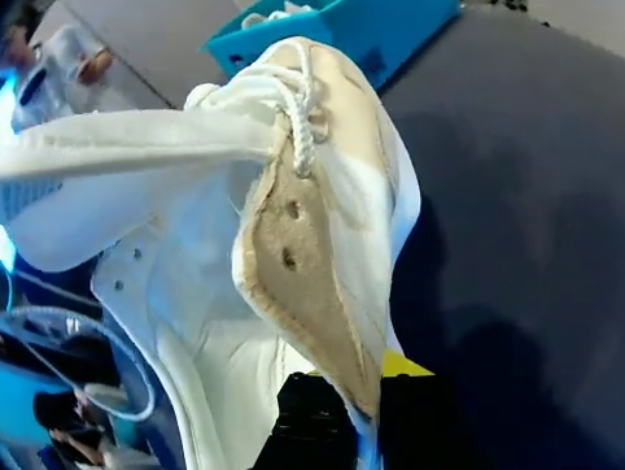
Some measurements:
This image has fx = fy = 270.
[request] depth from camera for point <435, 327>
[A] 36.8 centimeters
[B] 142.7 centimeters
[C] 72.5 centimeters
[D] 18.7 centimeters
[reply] D
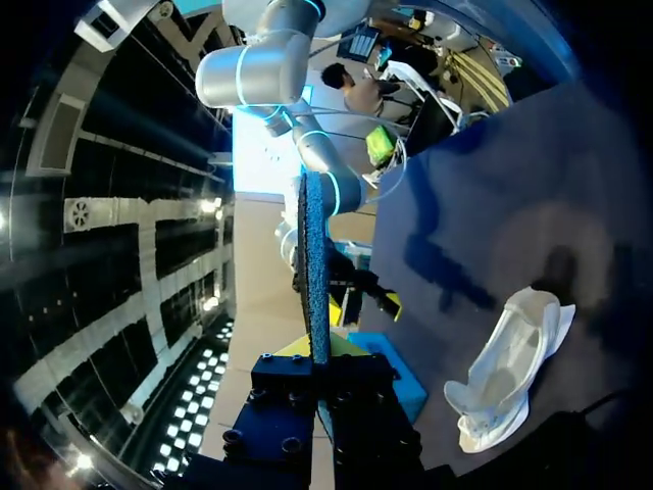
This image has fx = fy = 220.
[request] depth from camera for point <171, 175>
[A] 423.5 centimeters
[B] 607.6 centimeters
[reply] A
